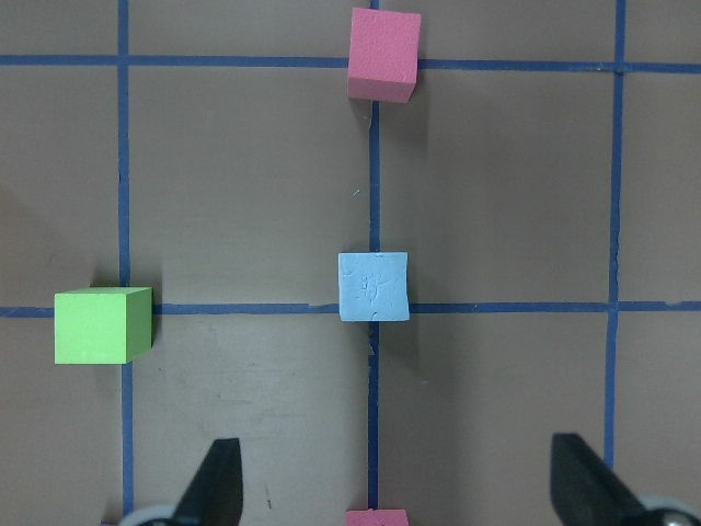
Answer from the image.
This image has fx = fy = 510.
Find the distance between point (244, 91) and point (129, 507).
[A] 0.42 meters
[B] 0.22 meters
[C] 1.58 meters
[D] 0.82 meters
A
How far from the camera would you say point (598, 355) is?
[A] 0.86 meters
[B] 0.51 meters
B
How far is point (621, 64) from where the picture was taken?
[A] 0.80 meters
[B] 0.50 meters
B
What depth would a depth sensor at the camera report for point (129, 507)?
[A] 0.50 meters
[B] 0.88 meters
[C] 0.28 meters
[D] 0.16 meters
A
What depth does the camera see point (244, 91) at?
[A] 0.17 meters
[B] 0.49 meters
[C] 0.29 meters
B
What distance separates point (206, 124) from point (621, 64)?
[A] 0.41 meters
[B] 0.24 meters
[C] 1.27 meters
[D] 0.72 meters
A
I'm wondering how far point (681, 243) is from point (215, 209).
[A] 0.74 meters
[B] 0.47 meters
B
